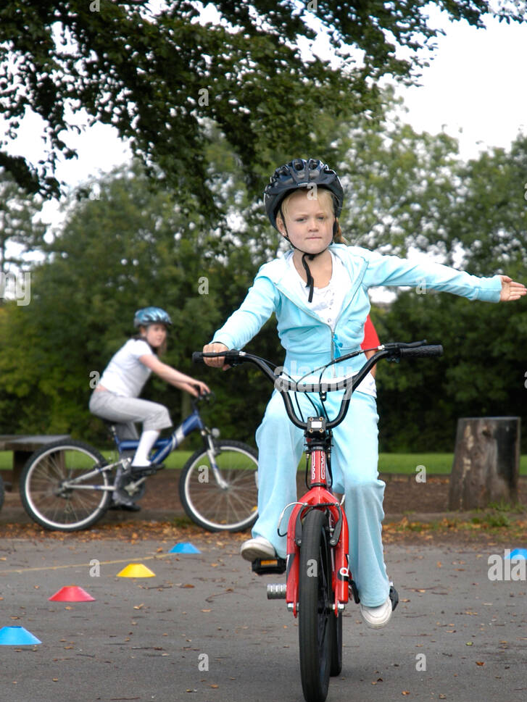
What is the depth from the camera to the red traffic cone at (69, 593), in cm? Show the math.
Edges: (49, 598), (93, 598)
Real span parallel to the image plane ≈ 25.9 cm
Span in the image = 93 − 49 = 44 px
Focal length ≈ 1160 px
Distance from the camera = focal length × real span / span in the image = 1160 × 25.9 / 44 = 682.8 cm
